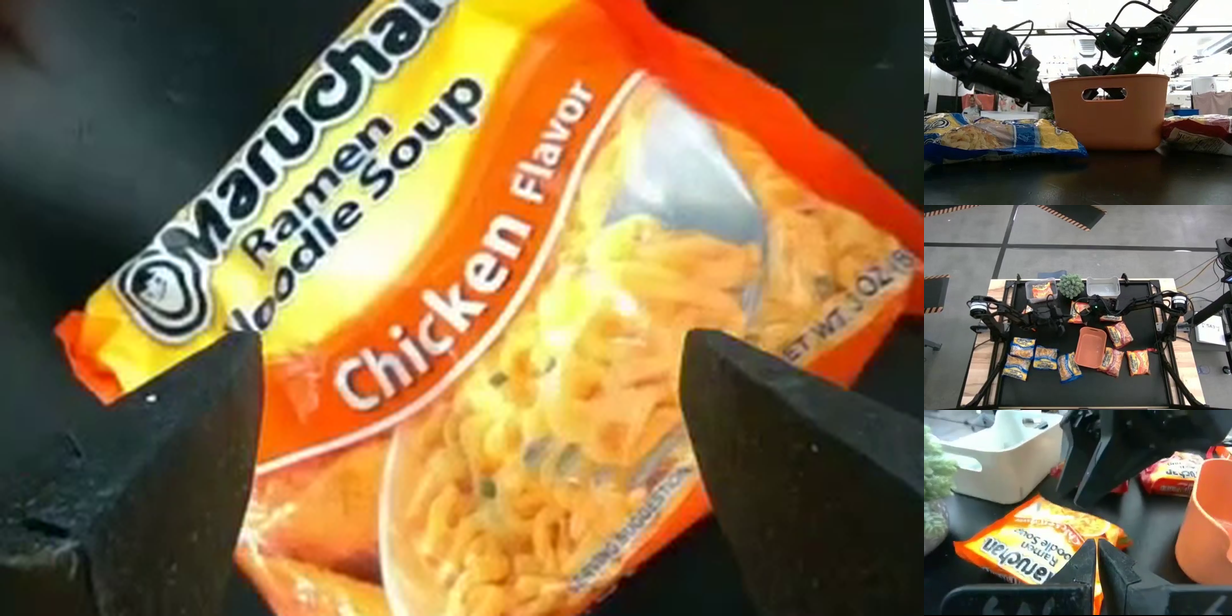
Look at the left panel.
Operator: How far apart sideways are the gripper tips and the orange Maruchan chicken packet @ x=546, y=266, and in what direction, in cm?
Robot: right 1.2 cm
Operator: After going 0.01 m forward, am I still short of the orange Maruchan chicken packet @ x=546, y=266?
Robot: yes
